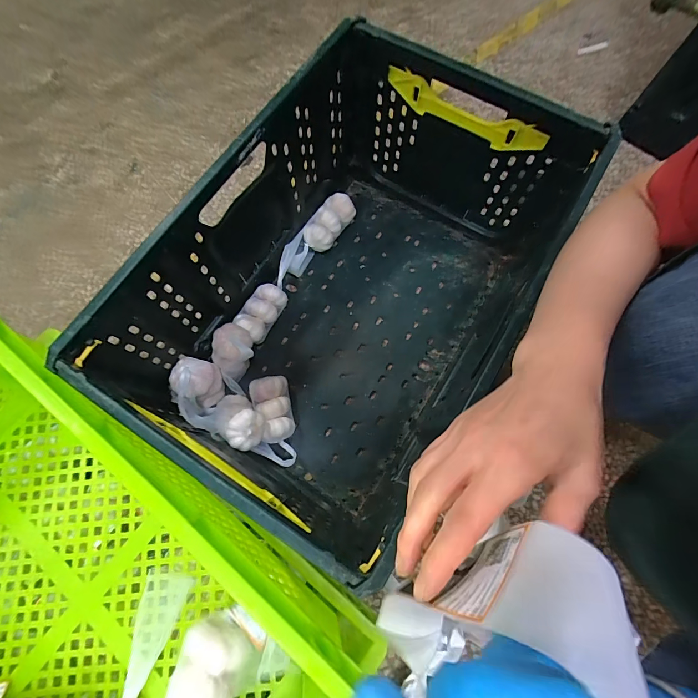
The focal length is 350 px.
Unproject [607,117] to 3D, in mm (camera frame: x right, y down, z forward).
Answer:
(536, -480, 743)

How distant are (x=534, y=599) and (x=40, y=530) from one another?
561mm

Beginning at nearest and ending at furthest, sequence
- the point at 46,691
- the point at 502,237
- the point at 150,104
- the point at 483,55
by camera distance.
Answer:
the point at 46,691 → the point at 502,237 → the point at 483,55 → the point at 150,104

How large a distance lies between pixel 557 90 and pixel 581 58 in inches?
4.04

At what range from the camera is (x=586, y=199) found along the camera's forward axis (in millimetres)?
396

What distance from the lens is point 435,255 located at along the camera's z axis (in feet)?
2.247

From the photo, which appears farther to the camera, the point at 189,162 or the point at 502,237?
the point at 189,162

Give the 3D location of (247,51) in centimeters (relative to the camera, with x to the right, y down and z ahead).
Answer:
(-22.4, -65.1, 77.5)

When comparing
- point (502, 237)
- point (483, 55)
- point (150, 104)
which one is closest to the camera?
point (502, 237)

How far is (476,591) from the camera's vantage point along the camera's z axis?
0.620 ft

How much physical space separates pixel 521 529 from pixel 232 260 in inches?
19.92

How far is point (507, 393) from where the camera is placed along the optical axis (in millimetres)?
237

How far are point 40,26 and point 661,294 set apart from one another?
1392 millimetres

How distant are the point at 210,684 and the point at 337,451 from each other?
328 millimetres

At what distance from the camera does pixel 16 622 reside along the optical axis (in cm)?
40.7

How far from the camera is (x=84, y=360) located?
0.385 meters

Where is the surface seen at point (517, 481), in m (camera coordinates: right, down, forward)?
(0.094, 0.074, 0.197)

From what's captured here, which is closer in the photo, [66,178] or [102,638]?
[102,638]

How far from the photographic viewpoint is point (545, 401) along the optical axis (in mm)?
220

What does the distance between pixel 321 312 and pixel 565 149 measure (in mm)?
436

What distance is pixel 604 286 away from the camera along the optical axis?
0.900ft

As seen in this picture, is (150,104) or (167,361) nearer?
(167,361)

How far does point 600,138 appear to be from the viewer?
0.418m
